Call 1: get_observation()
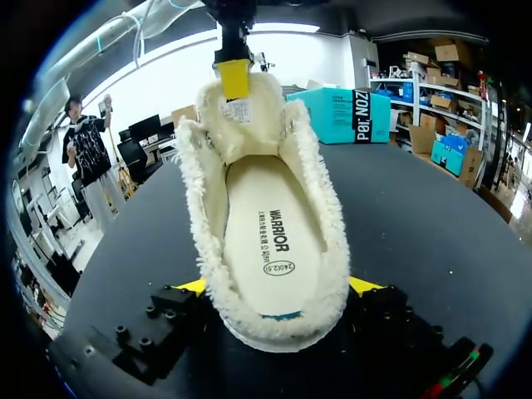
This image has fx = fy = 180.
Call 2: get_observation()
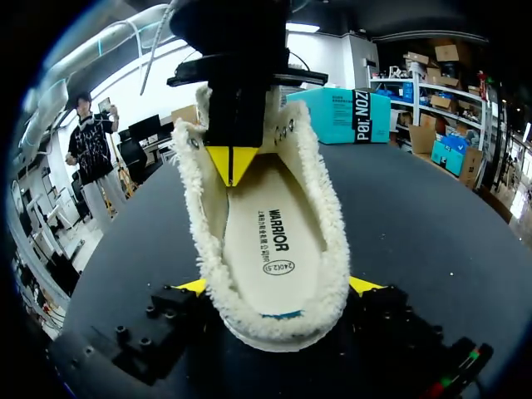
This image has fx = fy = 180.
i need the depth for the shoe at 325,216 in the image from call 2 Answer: about 0.082 m
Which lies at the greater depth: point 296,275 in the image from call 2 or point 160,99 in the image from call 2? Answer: point 160,99 in the image from call 2
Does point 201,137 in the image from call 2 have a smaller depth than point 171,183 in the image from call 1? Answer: yes
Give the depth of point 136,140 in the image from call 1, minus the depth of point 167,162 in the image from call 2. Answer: 1.190 m
